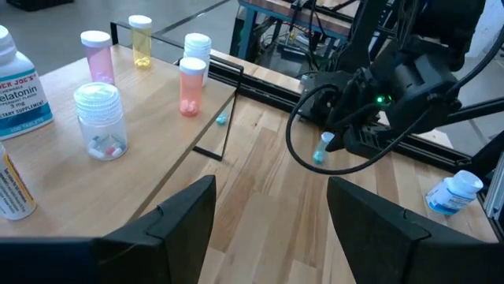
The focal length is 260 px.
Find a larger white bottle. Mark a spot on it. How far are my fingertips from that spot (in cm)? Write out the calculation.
Where the fingertips would meet: pixel (277, 188), depth ≈ 11.0 cm
Larger white bottle: pixel (453, 193), depth ≈ 44.5 cm
Ahead = object depth - fingertip depth = 44.5 - 11.0 = 33.5 cm
Right of the fingertips ≈ 34.2 cm
Down from the fingertips ≈ 6.8 cm
Straight-line distance = sqrt(ahead^2 + right^2 + down^2) = sqrt(33.5^2 + 34.2^2 + 6.8^2) = 48.4 cm
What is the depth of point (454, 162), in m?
0.581
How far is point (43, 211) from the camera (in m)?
0.181
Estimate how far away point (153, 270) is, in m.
0.052
